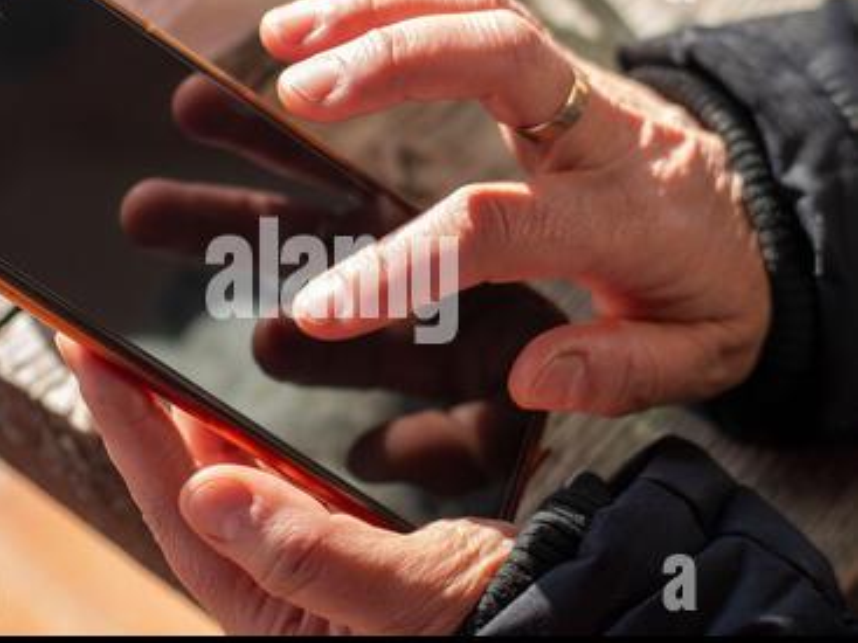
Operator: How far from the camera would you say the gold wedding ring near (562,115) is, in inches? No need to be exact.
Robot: about 18 in
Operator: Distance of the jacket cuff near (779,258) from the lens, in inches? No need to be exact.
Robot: about 19 in
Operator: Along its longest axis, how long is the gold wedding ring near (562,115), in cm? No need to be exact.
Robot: about 2 cm
